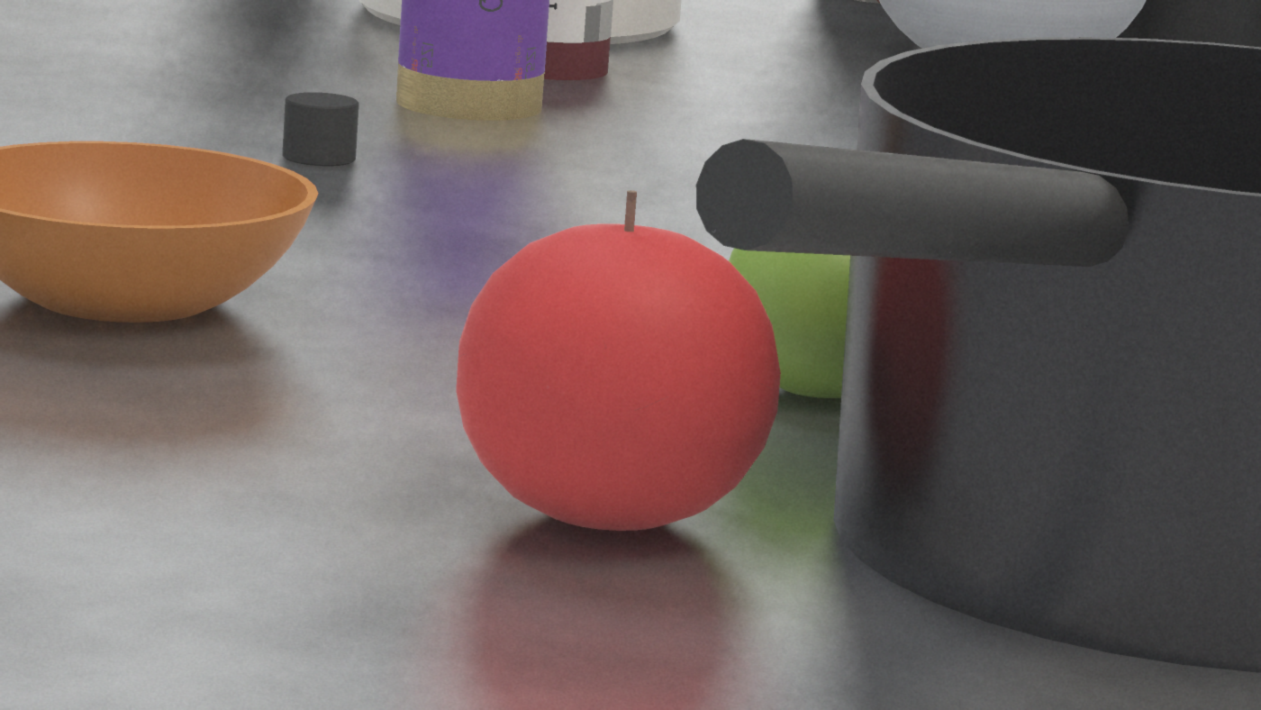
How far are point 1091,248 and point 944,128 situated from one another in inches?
6.65

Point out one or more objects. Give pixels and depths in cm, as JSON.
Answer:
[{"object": "cylinder", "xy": [320, 129], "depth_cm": 141.8}]

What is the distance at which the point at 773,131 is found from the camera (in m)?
1.537

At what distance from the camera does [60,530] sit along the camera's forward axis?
3.292ft

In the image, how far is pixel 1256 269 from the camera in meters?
0.939

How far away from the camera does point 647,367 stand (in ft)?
3.267

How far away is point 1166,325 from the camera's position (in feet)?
3.106

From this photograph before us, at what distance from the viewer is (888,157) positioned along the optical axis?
0.847 m

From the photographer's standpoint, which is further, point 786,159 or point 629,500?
point 629,500

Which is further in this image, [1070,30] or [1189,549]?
[1070,30]

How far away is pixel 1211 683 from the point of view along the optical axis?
3.134 feet

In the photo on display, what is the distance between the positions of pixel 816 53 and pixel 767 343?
0.691 m

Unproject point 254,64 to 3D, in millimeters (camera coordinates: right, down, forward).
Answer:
(-146, -113, 1590)

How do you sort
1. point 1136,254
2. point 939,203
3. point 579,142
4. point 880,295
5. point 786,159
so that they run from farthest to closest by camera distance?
point 579,142, point 880,295, point 1136,254, point 939,203, point 786,159

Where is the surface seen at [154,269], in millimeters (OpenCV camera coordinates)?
(-137, -24, 1171)

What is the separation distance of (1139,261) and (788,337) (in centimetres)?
21.7

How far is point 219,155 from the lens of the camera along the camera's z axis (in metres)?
1.262

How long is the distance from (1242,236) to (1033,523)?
88mm
